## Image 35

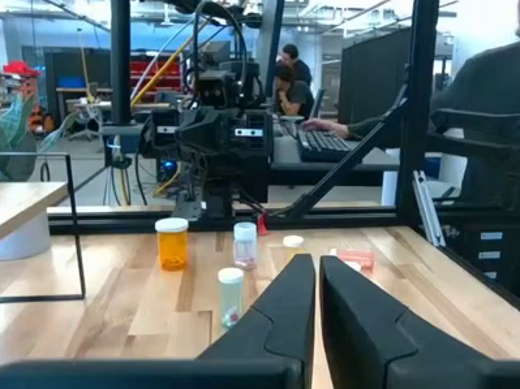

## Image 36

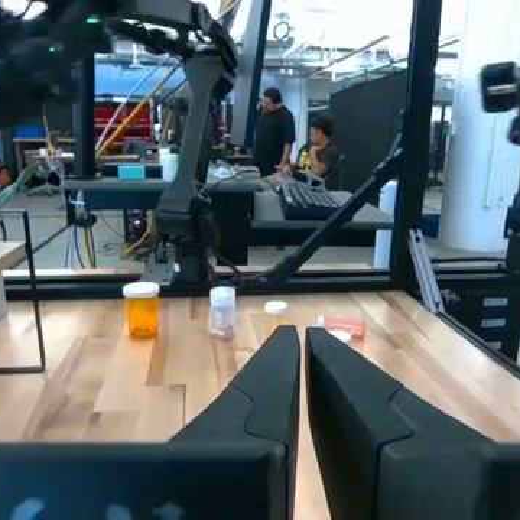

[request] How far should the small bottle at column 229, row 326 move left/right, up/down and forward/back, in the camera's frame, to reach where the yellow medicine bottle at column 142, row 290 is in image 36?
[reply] left: 0.090 metres, then up: 0.036 metres, then back: 0.003 metres
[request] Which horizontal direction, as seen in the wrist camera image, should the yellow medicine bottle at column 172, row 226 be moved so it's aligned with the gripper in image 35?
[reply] right
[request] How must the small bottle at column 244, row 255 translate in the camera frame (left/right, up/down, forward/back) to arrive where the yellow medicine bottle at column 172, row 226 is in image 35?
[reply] left: 0.082 metres, then up: 0.034 metres, then back: 0.011 metres
